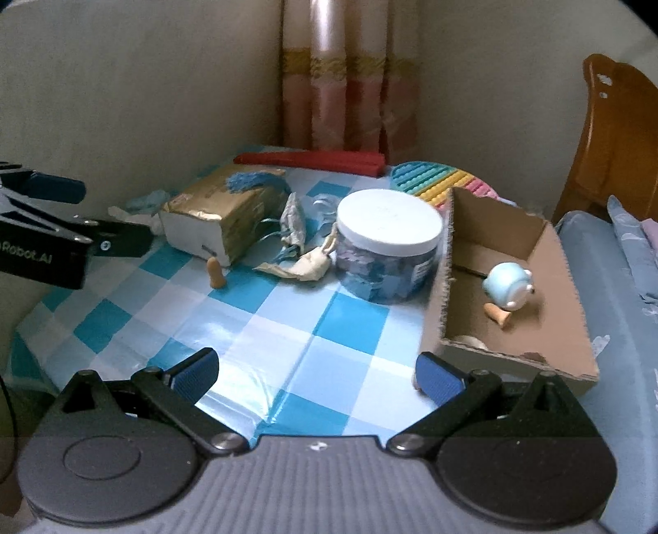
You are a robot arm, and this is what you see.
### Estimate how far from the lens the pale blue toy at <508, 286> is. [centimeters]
~24.7 cm

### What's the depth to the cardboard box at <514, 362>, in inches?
~6.1 in

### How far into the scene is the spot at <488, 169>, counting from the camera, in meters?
~1.014 m

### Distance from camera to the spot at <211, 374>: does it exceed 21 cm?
No

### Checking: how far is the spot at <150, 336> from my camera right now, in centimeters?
~24.5 cm

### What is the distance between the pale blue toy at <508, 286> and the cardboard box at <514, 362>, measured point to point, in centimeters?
~11.7 cm

